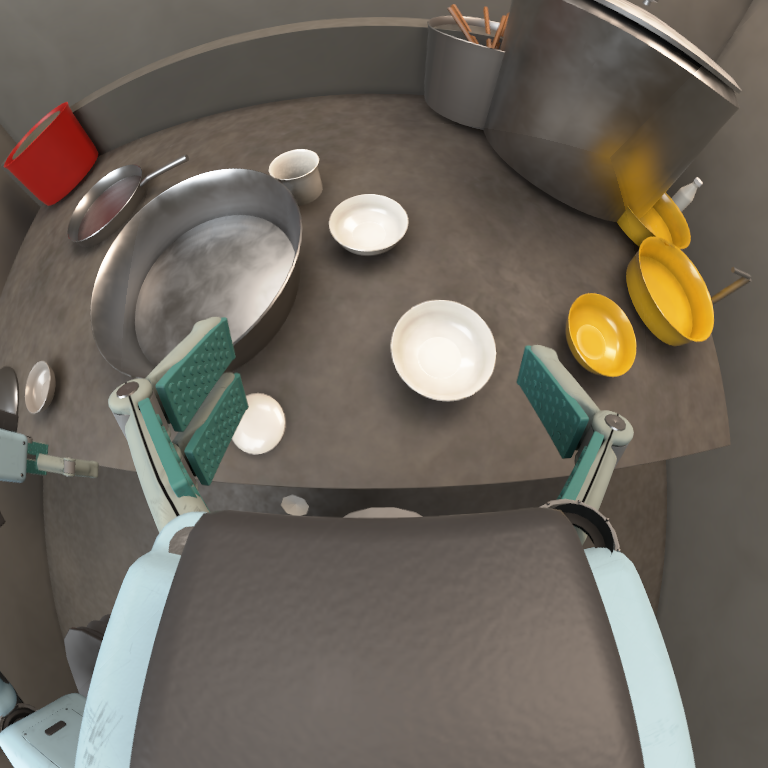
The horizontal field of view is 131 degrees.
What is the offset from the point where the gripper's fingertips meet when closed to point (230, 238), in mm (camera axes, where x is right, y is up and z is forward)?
(-351, 326, 531)

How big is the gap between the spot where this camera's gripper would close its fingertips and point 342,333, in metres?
0.495

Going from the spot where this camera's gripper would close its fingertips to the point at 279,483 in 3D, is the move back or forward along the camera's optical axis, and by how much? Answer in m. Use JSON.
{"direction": "forward", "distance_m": 0.414}

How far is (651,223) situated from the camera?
69.9cm

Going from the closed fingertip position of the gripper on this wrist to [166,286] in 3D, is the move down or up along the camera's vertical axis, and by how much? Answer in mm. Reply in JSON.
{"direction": "up", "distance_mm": 216}

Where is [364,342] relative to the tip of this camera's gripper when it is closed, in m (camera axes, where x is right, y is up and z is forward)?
(-0.034, 0.068, 0.478)

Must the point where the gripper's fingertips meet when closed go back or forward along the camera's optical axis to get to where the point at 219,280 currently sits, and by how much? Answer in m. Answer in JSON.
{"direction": "forward", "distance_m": 0.504}

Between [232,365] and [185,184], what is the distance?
45.3cm

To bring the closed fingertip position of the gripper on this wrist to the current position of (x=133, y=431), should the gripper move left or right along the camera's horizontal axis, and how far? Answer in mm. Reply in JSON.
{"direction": "left", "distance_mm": 62}

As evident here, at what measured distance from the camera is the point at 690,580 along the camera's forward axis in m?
0.949

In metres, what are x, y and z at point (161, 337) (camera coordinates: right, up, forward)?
(-0.477, 0.100, 0.604)

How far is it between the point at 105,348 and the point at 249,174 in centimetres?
45.8

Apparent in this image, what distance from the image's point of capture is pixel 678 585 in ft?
3.344

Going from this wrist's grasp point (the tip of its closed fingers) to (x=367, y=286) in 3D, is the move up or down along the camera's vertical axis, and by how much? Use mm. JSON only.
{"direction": "up", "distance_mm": 184}

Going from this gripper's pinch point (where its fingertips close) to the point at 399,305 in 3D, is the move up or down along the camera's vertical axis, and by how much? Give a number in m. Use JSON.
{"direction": "up", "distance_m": 0.143}

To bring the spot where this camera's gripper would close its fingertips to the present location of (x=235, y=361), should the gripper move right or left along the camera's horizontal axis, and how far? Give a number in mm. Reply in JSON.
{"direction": "left", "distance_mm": 266}

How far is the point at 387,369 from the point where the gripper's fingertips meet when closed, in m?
0.467

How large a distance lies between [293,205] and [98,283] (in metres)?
0.459

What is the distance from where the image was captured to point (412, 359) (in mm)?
592

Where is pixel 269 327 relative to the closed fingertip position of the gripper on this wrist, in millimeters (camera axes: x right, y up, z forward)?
(-202, 93, 434)
